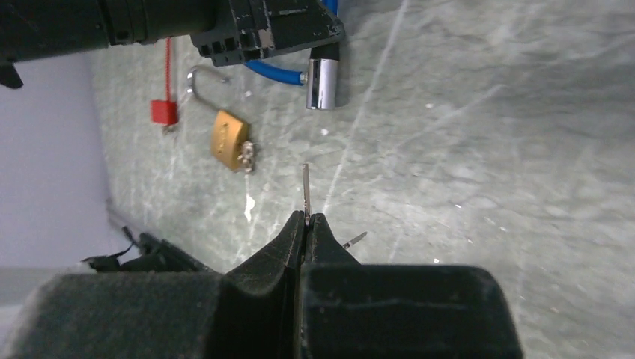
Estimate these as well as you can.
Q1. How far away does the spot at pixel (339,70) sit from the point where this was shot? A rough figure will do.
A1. 27 cm.

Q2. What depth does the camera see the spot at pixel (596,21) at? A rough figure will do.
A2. I'd say 16 cm.

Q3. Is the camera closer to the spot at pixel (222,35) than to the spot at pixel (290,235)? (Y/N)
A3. N

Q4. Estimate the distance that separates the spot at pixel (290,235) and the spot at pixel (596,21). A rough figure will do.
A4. I'd say 19 cm.

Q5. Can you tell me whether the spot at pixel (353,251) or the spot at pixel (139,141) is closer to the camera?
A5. The spot at pixel (353,251) is closer.

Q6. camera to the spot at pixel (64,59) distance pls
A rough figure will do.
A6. Estimated at 63 cm.

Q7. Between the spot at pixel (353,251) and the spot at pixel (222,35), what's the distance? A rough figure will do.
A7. Around 20 cm, point to point.

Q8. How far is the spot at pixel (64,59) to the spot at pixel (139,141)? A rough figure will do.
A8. I'd say 27 cm.

